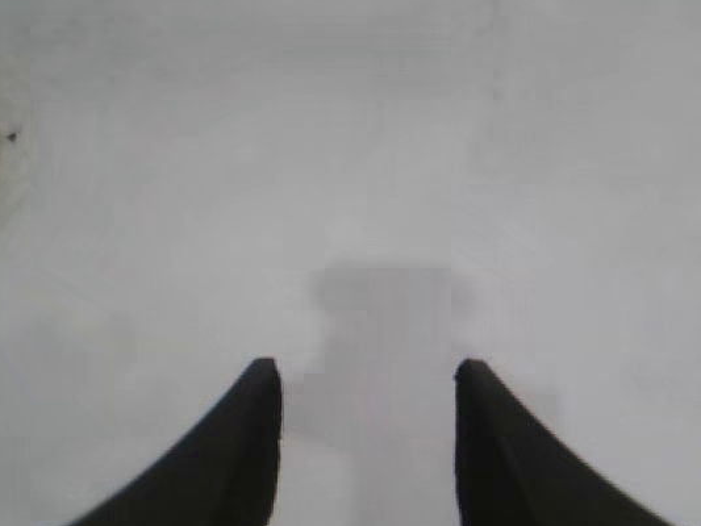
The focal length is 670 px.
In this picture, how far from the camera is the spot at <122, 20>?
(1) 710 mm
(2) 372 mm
(2)
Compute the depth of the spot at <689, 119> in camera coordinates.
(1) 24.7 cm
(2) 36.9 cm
(2)
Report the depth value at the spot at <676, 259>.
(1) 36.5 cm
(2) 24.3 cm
(1)
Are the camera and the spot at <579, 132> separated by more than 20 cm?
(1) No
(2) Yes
(2)
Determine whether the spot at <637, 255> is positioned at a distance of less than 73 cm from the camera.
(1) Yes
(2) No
(1)
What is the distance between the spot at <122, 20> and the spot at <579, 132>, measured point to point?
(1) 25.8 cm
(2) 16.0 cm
(1)
